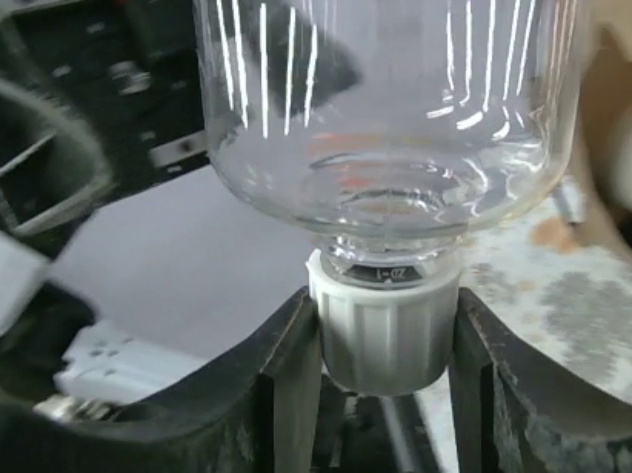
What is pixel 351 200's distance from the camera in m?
0.099

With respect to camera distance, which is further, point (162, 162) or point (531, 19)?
point (162, 162)

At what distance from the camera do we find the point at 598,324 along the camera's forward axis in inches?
21.16

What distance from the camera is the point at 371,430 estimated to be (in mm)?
680

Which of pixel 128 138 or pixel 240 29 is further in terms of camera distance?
pixel 128 138

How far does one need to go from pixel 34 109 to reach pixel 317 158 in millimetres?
147

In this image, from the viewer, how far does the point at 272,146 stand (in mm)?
101

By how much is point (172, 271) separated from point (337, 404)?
35.9 centimetres

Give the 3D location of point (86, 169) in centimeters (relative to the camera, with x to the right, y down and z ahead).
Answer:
(-7.1, -2.1, 19.7)

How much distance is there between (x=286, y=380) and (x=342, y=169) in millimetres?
35

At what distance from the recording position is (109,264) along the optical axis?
830 mm

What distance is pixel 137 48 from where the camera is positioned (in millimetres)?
276

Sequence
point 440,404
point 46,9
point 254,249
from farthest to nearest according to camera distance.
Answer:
point 254,249, point 440,404, point 46,9

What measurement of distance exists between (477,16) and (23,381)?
578mm

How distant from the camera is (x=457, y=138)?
9.7cm

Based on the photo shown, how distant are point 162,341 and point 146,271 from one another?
0.399 feet

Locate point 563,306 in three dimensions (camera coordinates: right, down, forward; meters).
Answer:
(0.249, 0.071, 0.583)

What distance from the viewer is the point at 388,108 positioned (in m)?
0.094

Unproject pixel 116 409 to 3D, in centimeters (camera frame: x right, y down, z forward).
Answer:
(-18.6, 16.3, 59.4)

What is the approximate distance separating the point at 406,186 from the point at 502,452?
0.143 feet

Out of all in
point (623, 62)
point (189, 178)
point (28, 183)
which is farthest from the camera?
point (189, 178)

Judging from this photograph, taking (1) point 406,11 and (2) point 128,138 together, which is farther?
(2) point 128,138

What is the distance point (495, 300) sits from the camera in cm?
66.3
